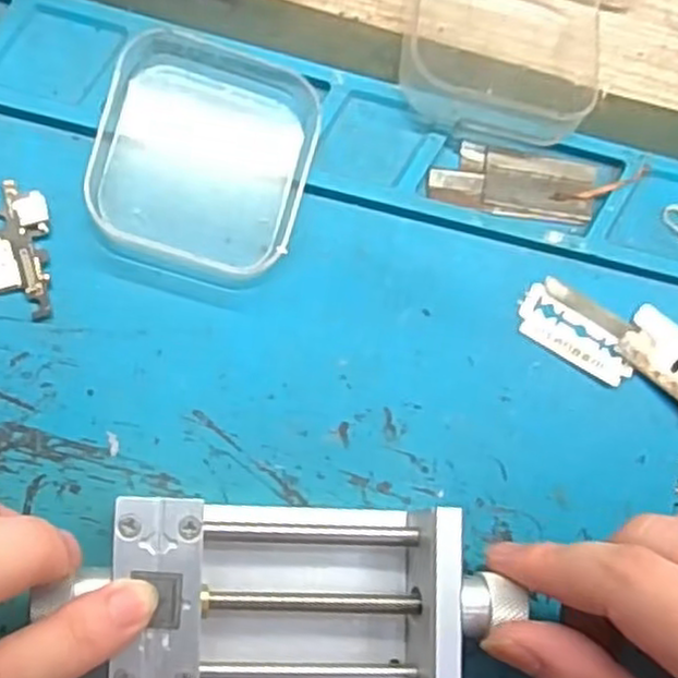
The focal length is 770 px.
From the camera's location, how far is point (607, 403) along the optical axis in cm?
26.9

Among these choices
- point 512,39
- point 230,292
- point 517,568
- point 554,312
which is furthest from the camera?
point 512,39

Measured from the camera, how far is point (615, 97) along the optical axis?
0.303m

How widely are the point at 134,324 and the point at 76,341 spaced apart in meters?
0.019

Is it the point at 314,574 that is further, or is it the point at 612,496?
the point at 612,496

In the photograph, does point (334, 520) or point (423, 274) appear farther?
point (423, 274)

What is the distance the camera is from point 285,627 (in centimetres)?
21.9

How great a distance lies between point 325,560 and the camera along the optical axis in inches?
8.95

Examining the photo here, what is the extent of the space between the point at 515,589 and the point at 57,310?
0.524ft

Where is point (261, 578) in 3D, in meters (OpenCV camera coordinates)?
(-0.023, 0.072, 0.220)

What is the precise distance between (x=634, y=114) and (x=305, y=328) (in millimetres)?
142

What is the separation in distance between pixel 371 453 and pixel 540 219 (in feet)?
0.321

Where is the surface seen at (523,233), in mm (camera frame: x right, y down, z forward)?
(58, -31, 274)

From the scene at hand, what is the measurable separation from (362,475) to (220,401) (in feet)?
0.166

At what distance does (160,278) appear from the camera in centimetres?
24.3

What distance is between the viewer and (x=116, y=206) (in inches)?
9.57

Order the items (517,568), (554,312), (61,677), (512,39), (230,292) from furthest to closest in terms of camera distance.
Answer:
(512,39), (554,312), (230,292), (517,568), (61,677)

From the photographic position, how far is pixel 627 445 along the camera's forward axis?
268 mm

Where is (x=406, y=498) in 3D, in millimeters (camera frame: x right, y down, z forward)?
(21, 51, 244)

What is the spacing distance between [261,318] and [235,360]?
0.016m

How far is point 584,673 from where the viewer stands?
202 mm

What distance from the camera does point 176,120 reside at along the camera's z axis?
254 millimetres

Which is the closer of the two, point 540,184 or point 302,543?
point 302,543
